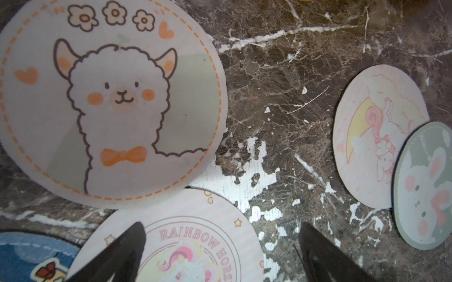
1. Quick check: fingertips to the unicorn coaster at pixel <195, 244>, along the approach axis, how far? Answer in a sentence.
Projected onto the approach axis, the distance from the fingertips to the unicorn coaster at pixel <195, 244> comes to 3.2 centimeters.
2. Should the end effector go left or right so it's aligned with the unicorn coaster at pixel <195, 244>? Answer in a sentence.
Relative to my fingers, the unicorn coaster at pixel <195, 244> is on my left.
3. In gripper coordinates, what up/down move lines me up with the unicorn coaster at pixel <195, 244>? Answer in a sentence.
The up/down offset of the unicorn coaster at pixel <195, 244> from the tool axis, in the gripper's frame, is 6.5 centimeters down.
